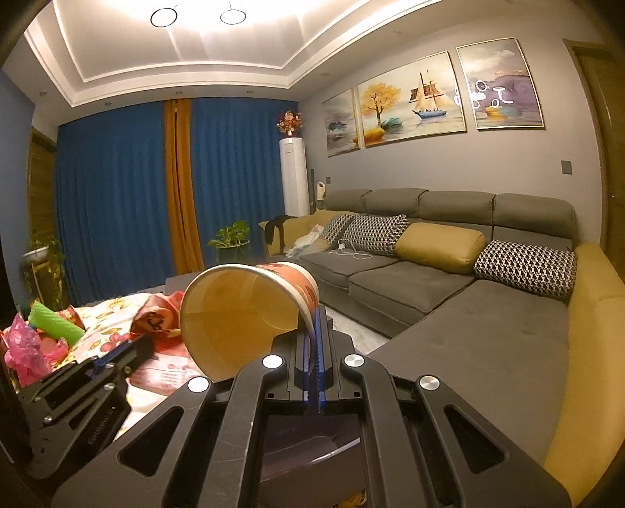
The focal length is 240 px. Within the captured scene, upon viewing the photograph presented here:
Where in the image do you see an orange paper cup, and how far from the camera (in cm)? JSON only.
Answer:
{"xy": [242, 313], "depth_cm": 14.1}

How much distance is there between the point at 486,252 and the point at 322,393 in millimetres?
1489

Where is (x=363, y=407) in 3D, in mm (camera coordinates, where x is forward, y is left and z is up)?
(65, -17, -48)

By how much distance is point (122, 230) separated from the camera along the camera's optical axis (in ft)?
7.557

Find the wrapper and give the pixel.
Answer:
(156, 313)

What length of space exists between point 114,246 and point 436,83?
3.896 metres

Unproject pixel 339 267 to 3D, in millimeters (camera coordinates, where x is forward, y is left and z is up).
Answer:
(1666, -196, -80)

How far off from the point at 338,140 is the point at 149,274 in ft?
9.689

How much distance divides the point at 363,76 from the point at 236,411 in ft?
9.909

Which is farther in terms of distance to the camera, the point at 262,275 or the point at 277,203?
the point at 277,203

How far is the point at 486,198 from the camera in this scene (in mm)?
1332

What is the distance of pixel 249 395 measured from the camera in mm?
61

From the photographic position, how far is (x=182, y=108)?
8.001ft

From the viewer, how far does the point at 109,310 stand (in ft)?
1.255

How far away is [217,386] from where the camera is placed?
0.221 feet

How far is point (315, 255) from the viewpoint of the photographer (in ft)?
6.569

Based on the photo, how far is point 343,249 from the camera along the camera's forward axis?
2.132 metres

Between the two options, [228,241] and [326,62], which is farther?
[326,62]
